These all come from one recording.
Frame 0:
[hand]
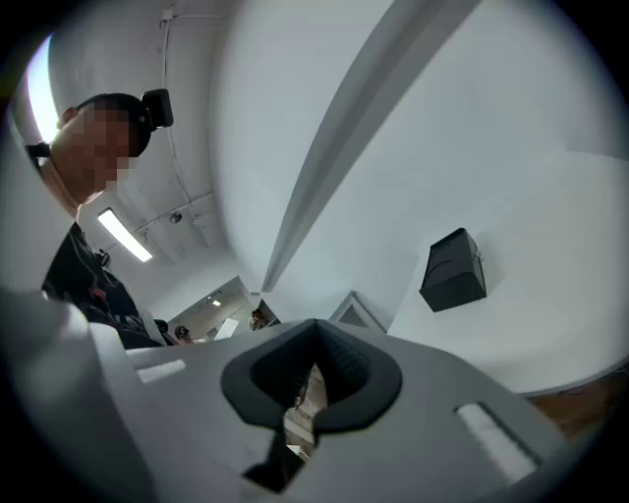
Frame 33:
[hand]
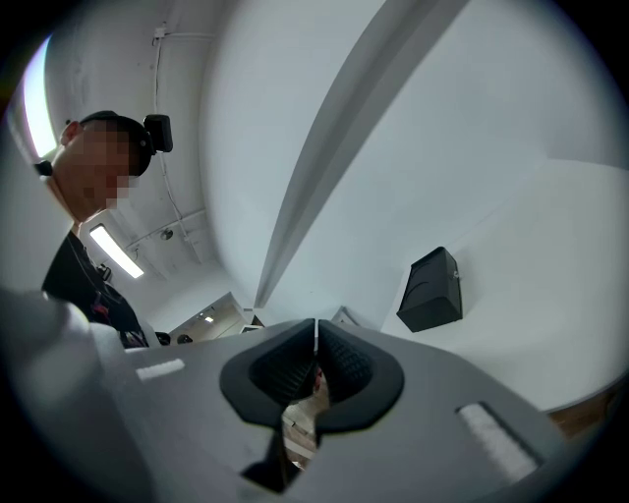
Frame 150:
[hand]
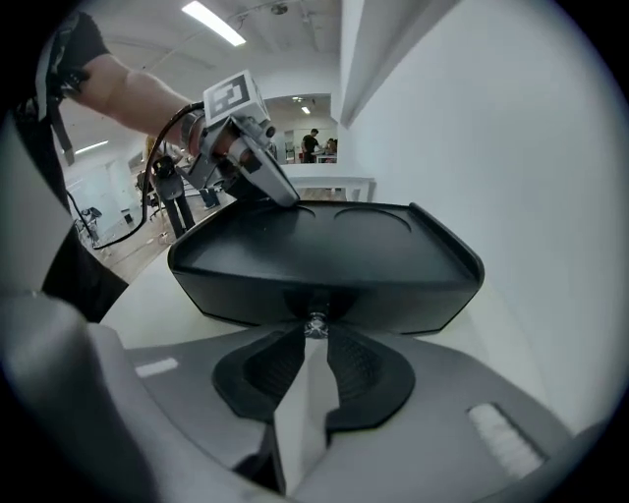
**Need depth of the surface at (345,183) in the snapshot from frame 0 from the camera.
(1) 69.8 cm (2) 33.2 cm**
(1)

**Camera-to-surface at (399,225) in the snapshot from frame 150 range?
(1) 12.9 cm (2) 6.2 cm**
(1)

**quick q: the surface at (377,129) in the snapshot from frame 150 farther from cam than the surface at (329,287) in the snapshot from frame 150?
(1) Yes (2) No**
(1)

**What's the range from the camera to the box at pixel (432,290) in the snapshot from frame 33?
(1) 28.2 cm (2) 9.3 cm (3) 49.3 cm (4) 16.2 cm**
(1)

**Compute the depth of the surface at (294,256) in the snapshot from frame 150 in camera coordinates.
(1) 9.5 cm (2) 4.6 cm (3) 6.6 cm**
(1)

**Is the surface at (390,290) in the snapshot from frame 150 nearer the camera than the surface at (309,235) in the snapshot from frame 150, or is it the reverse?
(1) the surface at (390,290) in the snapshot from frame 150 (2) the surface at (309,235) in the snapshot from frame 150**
(1)

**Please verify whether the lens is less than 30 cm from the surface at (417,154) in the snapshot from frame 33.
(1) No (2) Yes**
(1)

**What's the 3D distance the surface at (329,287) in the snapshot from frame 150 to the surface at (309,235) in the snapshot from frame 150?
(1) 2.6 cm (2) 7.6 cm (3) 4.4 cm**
(3)

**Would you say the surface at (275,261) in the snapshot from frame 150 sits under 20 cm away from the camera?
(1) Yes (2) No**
(1)

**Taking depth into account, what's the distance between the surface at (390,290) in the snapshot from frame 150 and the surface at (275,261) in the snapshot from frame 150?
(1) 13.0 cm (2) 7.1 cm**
(2)

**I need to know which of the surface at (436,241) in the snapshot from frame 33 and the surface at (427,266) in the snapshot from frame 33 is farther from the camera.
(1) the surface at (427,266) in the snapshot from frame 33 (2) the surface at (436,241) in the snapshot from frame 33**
(2)

